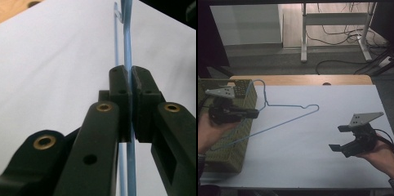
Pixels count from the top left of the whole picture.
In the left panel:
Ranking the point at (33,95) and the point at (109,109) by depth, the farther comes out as the point at (33,95).
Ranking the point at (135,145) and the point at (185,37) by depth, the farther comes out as the point at (185,37).
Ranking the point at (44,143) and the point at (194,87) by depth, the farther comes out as the point at (194,87).
